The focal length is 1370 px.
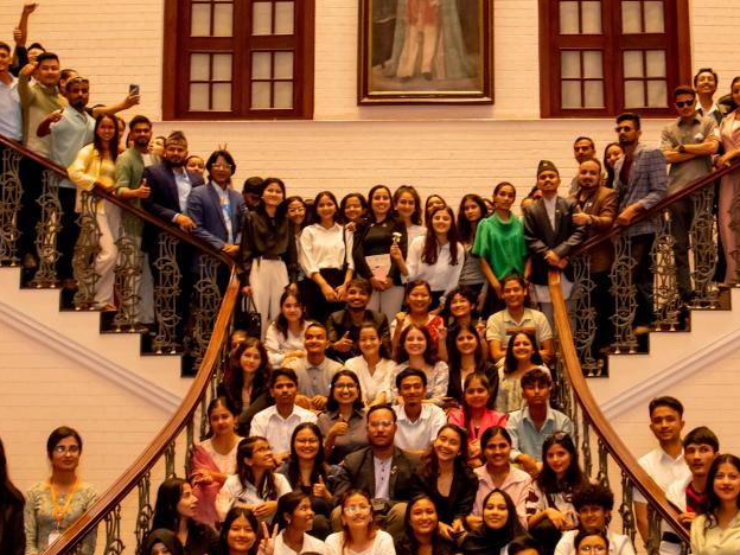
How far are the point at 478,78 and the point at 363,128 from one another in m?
1.05

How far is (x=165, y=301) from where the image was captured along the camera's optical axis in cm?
883

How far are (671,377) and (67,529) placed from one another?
3.78m

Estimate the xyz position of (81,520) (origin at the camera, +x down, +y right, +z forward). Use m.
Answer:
(1.15, -1.37, 6.67)

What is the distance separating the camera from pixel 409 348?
7.88m

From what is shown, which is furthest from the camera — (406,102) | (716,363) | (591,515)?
(406,102)

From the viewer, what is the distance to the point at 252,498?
7023 mm

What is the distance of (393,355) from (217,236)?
157cm

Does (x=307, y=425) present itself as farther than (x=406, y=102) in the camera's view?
No

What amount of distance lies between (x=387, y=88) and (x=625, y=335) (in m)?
3.85

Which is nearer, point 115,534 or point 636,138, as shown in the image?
point 115,534

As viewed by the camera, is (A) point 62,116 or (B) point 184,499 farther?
(A) point 62,116

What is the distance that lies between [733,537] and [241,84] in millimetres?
6897

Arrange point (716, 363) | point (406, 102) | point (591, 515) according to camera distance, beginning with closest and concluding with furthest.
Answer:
point (591, 515) → point (716, 363) → point (406, 102)

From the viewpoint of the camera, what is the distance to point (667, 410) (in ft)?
22.5

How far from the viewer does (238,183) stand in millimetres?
11157

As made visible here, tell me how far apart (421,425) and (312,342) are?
0.89 m

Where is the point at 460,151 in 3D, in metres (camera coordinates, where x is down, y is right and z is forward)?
(-1.05, 0.76, 11.35)

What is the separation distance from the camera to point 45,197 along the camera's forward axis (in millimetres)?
8827

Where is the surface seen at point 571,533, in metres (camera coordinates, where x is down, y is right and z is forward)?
(1.20, 0.95, 6.49)

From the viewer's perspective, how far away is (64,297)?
8883 mm

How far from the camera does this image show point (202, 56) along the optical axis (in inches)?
462

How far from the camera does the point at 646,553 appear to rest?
21.9 ft
